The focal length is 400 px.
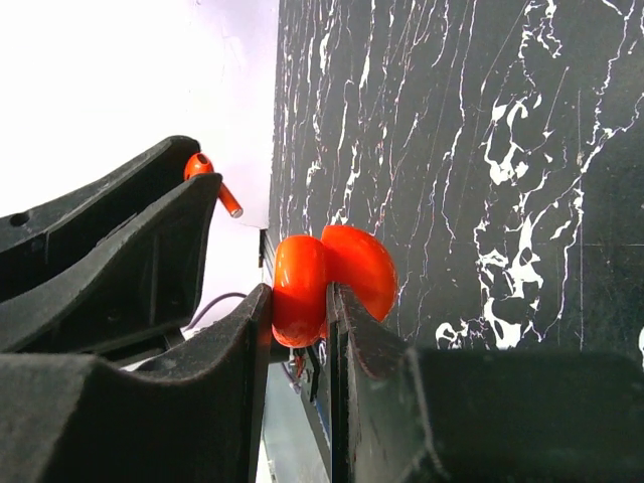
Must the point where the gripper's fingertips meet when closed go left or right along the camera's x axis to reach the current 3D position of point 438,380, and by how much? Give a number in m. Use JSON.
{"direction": "right", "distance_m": 0.018}

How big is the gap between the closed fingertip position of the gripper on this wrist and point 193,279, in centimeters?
7.0

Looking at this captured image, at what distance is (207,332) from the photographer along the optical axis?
93 mm

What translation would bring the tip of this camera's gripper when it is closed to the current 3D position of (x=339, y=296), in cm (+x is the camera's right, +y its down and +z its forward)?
(1.3, -0.1, -2.6)

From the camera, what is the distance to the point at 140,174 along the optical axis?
0.552ft

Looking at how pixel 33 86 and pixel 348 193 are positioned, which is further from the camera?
pixel 33 86

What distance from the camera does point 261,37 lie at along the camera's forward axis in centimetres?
66.6

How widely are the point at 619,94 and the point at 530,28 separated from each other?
58mm

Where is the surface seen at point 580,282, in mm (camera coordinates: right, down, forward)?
(105, 15, 161)

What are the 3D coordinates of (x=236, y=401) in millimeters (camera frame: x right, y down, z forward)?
(-17, 31, 77)

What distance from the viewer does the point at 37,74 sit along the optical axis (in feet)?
2.00

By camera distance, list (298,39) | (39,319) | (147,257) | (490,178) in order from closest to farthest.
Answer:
(39,319) → (147,257) → (490,178) → (298,39)

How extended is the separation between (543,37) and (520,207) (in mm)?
75

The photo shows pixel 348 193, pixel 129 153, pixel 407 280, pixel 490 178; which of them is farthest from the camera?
pixel 129 153

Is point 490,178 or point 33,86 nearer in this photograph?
point 490,178

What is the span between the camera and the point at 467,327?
23.0 cm

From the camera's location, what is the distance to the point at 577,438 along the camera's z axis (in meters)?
0.03

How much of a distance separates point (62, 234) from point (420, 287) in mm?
212

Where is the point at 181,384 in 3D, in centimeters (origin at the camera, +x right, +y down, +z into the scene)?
(-1.6, 1.6, 4.5)

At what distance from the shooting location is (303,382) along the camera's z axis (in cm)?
58.6

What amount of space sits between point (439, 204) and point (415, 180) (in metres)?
0.03

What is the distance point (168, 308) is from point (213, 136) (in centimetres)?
59.4

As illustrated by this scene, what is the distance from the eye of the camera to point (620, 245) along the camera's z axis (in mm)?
145

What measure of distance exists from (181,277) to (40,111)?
0.63 m

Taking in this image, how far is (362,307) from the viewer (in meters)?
0.11

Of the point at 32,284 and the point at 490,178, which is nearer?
the point at 32,284

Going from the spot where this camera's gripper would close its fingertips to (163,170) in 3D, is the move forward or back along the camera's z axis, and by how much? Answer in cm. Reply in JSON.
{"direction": "forward", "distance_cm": 2.3}
